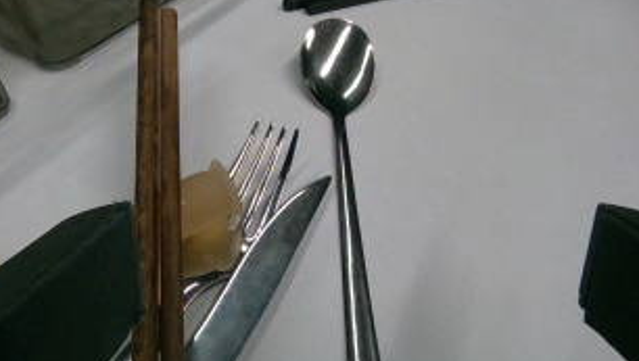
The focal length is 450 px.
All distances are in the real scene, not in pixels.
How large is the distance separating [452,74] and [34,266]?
0.22 meters

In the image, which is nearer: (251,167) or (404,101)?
(251,167)

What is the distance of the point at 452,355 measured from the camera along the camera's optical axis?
0.14 m

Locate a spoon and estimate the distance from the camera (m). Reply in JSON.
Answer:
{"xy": [343, 147], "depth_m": 0.191}

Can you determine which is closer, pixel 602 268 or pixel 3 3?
pixel 602 268

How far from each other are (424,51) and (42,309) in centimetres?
23.1

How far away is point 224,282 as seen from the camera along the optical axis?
0.467ft

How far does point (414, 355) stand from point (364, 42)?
144 millimetres

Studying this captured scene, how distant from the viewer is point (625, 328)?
0.08m

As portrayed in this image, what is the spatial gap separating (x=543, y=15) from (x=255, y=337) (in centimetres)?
27.8

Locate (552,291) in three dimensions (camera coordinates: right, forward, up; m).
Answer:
(0.082, 0.159, -0.039)

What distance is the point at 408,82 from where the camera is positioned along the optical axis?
0.23 metres

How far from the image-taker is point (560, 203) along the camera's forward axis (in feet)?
0.61

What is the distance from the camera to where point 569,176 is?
0.20m

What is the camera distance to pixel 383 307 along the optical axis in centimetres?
14.7

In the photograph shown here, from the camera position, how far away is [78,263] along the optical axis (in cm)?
6.7

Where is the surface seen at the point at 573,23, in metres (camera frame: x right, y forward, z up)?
(0.164, 0.293, 0.101)

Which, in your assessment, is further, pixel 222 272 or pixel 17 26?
pixel 17 26
